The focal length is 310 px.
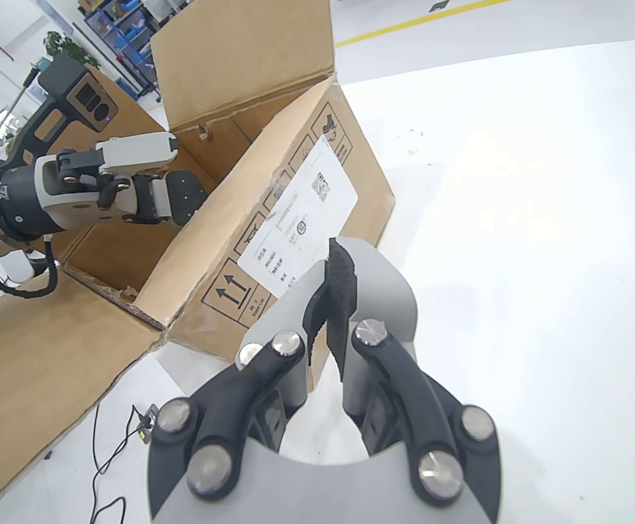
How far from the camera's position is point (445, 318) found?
257 millimetres

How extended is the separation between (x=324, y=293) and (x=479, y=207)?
10.12 inches

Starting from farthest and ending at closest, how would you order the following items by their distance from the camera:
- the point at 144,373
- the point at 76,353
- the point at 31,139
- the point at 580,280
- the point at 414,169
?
the point at 144,373
the point at 414,169
the point at 31,139
the point at 580,280
the point at 76,353

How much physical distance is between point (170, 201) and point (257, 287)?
0.531ft

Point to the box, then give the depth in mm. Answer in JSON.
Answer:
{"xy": [292, 192], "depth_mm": 239}

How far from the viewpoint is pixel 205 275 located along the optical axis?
19.4 cm

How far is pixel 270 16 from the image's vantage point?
285mm

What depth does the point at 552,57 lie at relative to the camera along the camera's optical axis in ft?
1.148

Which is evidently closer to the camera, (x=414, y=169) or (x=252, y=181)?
(x=252, y=181)

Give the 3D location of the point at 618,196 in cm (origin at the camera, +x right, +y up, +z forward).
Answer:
(25.0, 5.4, 22.9)

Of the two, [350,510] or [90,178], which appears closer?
[350,510]

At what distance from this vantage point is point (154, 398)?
1.297 meters

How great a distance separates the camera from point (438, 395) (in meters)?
0.073

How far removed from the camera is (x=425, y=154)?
1.238ft

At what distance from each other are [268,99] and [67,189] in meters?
0.194

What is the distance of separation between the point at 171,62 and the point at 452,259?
0.426m

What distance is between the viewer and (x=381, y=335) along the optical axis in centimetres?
7.7

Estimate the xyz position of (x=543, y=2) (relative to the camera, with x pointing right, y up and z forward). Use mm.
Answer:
(1159, 1340, 1404)
